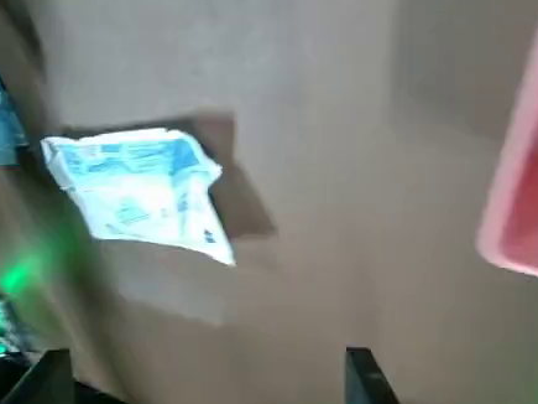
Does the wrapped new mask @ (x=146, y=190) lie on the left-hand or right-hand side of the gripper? left
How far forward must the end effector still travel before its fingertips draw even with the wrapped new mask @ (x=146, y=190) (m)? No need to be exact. 0.32
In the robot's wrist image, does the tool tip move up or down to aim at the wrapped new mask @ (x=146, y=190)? up
